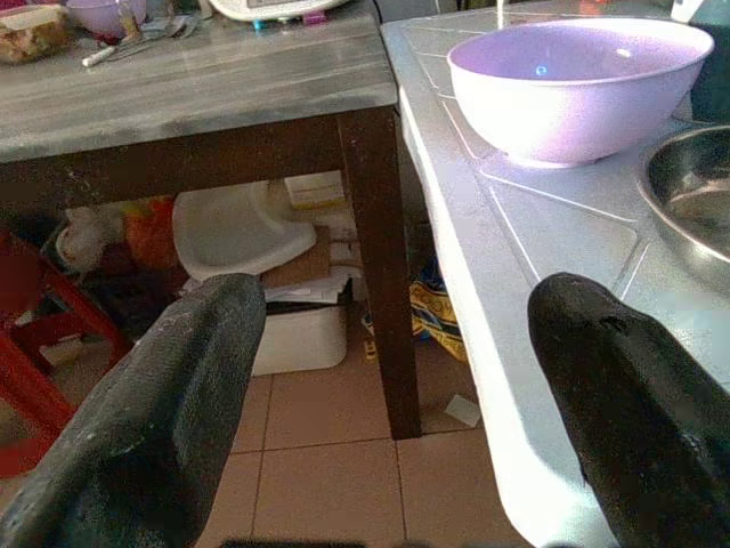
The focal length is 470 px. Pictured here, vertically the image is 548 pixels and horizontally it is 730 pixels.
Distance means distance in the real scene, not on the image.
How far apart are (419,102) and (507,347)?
292mm

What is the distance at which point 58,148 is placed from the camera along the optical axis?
0.467m

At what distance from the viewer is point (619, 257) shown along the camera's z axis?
210 mm

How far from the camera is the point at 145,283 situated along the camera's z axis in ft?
3.713

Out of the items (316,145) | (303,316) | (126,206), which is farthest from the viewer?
(126,206)

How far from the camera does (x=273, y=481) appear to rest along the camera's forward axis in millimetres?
884

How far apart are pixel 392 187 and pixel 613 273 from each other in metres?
0.355

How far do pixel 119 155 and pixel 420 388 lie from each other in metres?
0.721

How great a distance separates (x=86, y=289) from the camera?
1106mm

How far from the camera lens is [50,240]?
3.459ft

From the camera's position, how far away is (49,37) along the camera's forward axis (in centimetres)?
79.0

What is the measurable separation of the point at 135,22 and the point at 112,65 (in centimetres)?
19.8

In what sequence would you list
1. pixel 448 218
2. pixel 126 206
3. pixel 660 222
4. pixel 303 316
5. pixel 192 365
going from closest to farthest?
pixel 192 365 < pixel 660 222 < pixel 448 218 < pixel 303 316 < pixel 126 206

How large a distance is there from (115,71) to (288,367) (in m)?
0.659

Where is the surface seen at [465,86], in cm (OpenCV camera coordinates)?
(5.7, -10.6, 26.4)

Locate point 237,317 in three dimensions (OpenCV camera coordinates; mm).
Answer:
(-24, 8, 86)

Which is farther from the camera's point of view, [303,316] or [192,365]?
[303,316]

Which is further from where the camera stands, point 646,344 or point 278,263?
point 278,263

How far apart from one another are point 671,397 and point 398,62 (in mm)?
523

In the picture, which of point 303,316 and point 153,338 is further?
point 303,316

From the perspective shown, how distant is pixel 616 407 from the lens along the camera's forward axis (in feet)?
0.232

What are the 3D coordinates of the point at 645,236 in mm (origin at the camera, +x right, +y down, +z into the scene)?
(133, -17, 219)

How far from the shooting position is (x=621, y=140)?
0.246m
